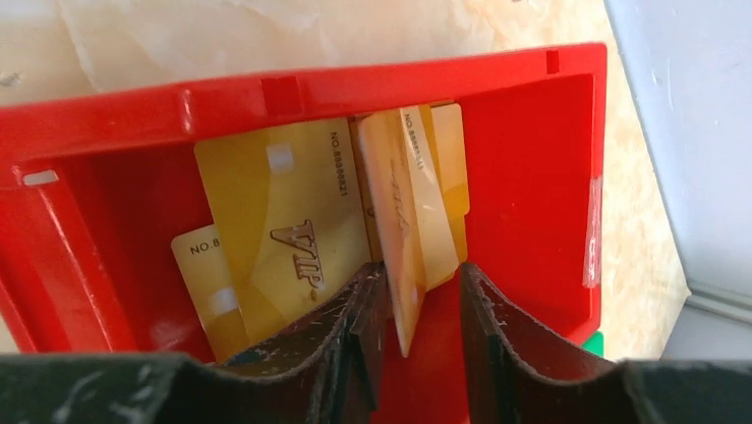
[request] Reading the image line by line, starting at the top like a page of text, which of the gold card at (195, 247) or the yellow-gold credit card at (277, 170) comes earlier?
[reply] the yellow-gold credit card
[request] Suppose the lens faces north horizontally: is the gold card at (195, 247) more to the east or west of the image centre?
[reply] west
